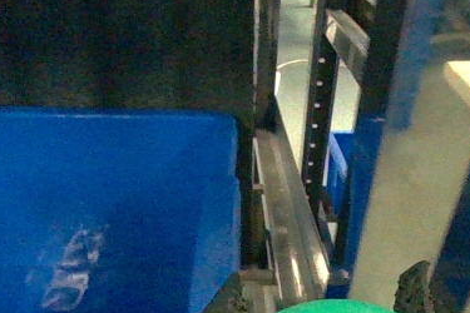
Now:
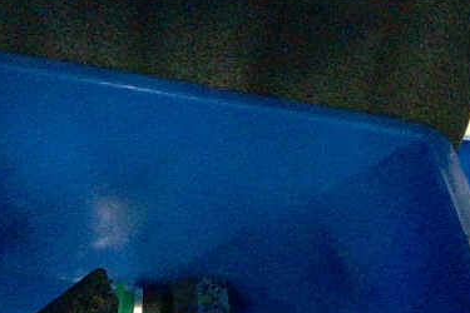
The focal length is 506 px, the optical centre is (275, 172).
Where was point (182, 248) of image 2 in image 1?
[78, 227]
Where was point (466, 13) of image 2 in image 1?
[226, 35]
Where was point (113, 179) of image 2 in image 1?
[17, 182]
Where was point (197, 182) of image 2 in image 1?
[75, 175]
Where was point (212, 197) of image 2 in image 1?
[89, 184]
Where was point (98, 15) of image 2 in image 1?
out of view
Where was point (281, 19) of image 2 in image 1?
[107, 56]
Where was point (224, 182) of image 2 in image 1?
[94, 172]
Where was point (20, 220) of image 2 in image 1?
out of view
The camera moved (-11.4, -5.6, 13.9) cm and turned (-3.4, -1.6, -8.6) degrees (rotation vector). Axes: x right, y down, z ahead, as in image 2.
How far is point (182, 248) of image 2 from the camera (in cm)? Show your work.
In image 1: (78, 227)
Lens distortion: small
With the camera's turn undone = (78, 227) rotated by (3.4, 1.6, 8.6) degrees = (91, 168)
Disparity in x = 91 - 182 = -91 px
Pixels from centre = 91 - 275 = -184 px
Depth = (focal length × move right - pixels from centre × move ahead) / disparity = (506 × (-11.4) - (-184) × 13.9) / (-91) = (-5768.4 - (-2557.6)) / (-91) = -3210.8 / (-91) = 35.3 cm
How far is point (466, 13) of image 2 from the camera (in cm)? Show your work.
In image 1: (226, 35)
Lens distortion: small
With the camera's turn undone = (226, 35) rotated by (3.4, 1.6, 8.6) degrees = (263, -2)
Disparity in x = 263 - 466 = -203 px
Pixels from centre = 263 - 275 = -12 px
Depth = (focal length × move right - pixels from centre × move ahead) / disparity = (506 × (-11.4) - (-12) × 13.9) / (-203) = (-5768.4 - (-166.8)) / (-203) = -5601.6 / (-203) = 27.6 cm
